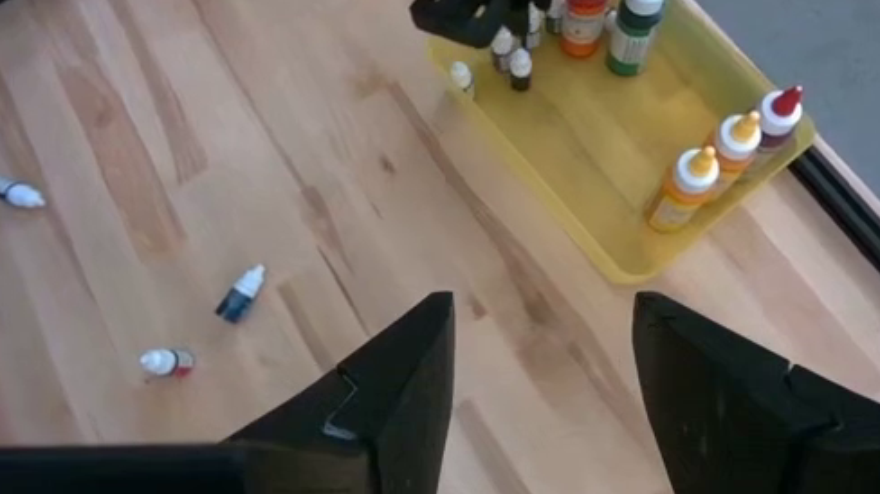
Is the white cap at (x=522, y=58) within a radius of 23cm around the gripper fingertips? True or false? False.
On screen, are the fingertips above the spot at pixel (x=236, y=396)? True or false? True.
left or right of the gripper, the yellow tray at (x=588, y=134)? Right.
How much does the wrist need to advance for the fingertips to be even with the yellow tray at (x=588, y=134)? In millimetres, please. Roughly 400mm.
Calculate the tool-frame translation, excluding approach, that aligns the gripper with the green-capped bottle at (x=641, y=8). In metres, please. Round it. 0.09m right, then 0.05m up.
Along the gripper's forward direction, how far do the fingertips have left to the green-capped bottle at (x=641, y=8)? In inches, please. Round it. Roughly 14in.
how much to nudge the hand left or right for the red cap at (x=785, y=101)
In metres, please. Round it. 0.18m right.
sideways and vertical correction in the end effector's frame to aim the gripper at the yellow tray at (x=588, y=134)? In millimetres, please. 65mm right, then 51mm down.
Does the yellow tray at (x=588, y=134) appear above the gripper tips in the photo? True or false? True.
